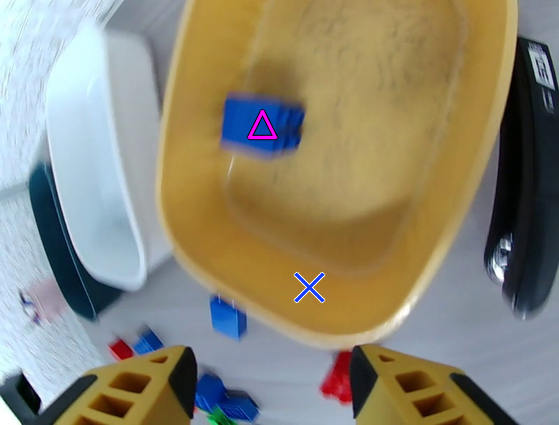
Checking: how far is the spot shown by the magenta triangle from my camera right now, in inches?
6.4 in
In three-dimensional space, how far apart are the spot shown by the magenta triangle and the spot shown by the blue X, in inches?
4.1 in
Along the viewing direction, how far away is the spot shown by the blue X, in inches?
7.2 in
